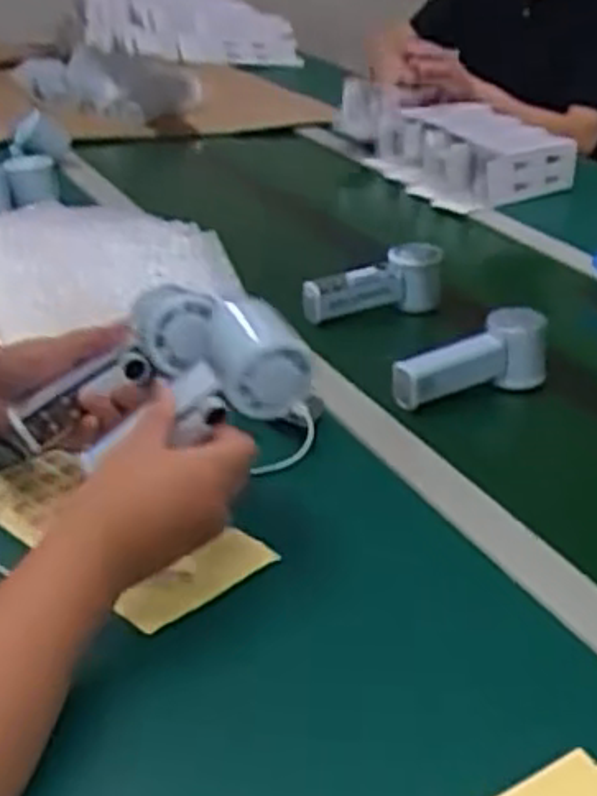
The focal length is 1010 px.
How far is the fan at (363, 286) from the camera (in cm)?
105.8
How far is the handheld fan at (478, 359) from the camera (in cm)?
89.1
